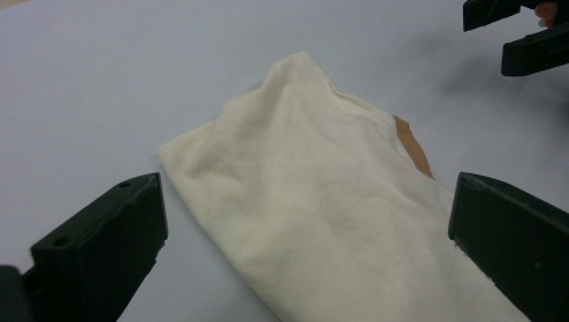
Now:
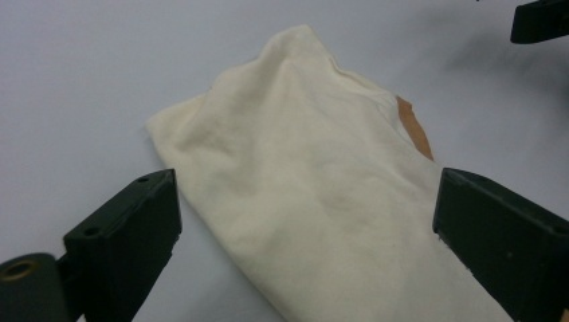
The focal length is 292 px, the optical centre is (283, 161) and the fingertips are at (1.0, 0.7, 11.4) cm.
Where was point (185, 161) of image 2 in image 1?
[197, 187]
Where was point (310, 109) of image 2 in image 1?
[312, 132]
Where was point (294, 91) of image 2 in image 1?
[297, 116]
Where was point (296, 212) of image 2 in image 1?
[303, 232]
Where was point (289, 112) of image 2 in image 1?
[292, 135]
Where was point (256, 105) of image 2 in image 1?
[262, 130]
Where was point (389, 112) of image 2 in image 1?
[388, 131]
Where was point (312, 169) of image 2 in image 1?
[316, 190]
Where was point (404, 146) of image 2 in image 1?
[404, 165]
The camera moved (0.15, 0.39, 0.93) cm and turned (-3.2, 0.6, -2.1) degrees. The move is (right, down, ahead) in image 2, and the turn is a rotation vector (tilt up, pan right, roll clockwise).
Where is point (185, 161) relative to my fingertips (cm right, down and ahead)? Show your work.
In image 1: (197, 187)
Lens distortion: small
Without the rotation = (197, 187) rotated by (3.2, -0.6, 2.1) degrees = (193, 167)
Parallax in x = 193 - 185 = 8 px, too small to triangulate
Depth ≈ 17.5 cm
Right of the camera = (x - centre x) * depth / focal length = (185 - 283) * 17.5 / 292 = -5.9 cm
Down from the camera = (y - centre y) * depth / focal length = (161 - 161) * 17.5 / 292 = 0.0 cm
Offset = (right, down, depth) - fingertips = (-5.9, 0.0, 17.5) - (1.0, 0.7, 11.4) = (-6.9, -0.7, 6.1) cm
If I closed now, would that point be between the fingertips? no
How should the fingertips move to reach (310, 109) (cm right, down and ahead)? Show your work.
In image 1: (312, 132)
Lens distortion: small
Without the rotation = (312, 132) rotated by (3.2, -0.6, 2.1) degrees = (310, 116)
Parallax in y = 116 - 109 = 7 px, too small to triangulate
Depth ≈ 18.8 cm
Right of the camera = (x - centre x) * depth / focal length = (310 - 283) * 18.8 / 292 = 1.7 cm
Down from the camera = (y - centre y) * depth / focal length = (109 - 161) * 18.8 / 292 = -3.3 cm
Offset = (right, down, depth) - fingertips = (1.7, -3.3, 18.8) - (1.0, 0.7, 11.4) = (0.7, -4.0, 7.4) cm
If I closed now, would that point be between the fingertips? no
